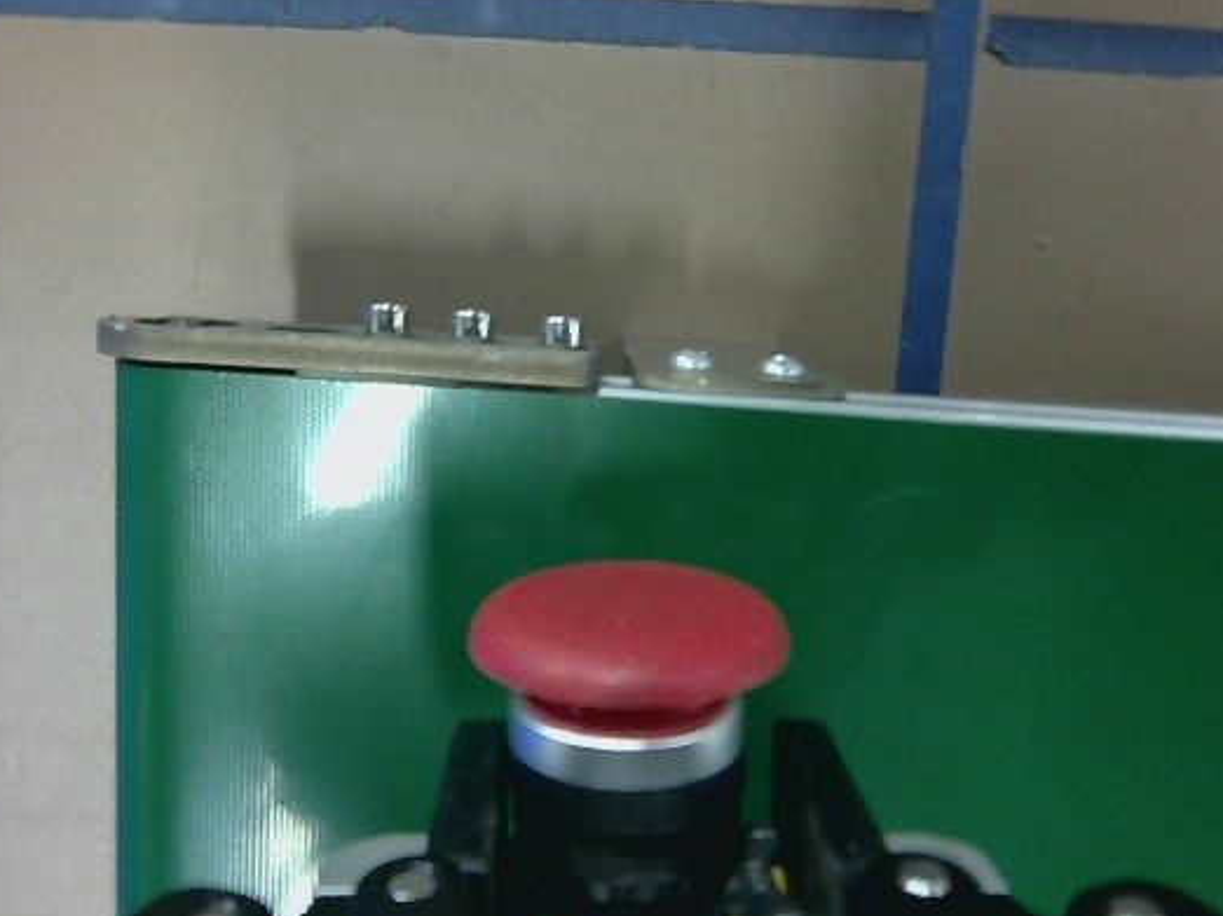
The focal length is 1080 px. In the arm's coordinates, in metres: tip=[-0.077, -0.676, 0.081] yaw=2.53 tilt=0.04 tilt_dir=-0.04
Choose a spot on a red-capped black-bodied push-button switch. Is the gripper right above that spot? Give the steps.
Red-capped black-bodied push-button switch: pixel (631, 638)
Going straight down, the gripper lands at: (654, 781)
Offset right in the image ≈ -0.004 m
Offset up in the image ≈ 0.028 m
Image right, in the arm's axes = (cos(yaw), sin(yaw)) = (cos(2.53), sin(2.53)) = (-0.819, 0.574)
Image up, in the arm's axes = (-sin(yaw), cos(yaw)) = (-0.574, -0.819)
Move = offset right × image right + offset up × image up = -0.004 × (-0.819, 0.574) + 0.028 × (-0.574, -0.819) = (-0.013, -0.025) m
Goal = tip + move = (-0.077, -0.676) + (-0.013, -0.025) = (-0.090, -0.701) m
Distance to move = √((-0.013)² + (-0.025)²) = 0.028 m
Lined up (within 0.02 m)? 0.028 ≥ 0.02, so no
